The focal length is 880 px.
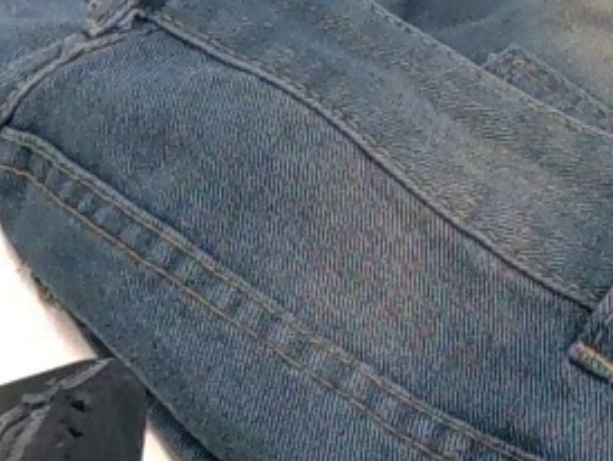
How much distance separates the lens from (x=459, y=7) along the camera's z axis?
0.270 m

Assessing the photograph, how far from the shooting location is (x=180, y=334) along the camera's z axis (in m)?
0.191

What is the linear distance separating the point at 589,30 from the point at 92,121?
14.7cm

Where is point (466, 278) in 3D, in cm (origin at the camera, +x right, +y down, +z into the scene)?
(3.4, 1.0, 18.4)

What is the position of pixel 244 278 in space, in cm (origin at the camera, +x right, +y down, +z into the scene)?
(-1.3, 1.1, 19.3)

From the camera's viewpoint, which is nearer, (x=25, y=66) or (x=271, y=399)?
(x=271, y=399)

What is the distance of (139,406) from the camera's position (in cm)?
10.3

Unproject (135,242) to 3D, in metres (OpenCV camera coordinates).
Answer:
(-0.039, 0.003, 0.204)

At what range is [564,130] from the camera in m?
0.212

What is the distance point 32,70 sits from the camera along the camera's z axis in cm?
23.6

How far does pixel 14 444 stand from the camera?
2.88 inches

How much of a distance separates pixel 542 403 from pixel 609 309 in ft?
0.083

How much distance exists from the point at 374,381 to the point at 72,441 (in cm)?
10.1

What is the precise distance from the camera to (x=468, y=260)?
0.611 ft

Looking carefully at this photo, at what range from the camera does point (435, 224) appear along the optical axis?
193 mm

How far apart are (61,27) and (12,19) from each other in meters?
0.022

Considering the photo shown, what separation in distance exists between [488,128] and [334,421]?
86 mm

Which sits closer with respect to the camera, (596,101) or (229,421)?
(229,421)

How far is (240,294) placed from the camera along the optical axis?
19.1 cm

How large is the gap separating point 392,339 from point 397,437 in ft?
0.070

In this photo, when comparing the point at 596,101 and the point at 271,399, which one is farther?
the point at 596,101
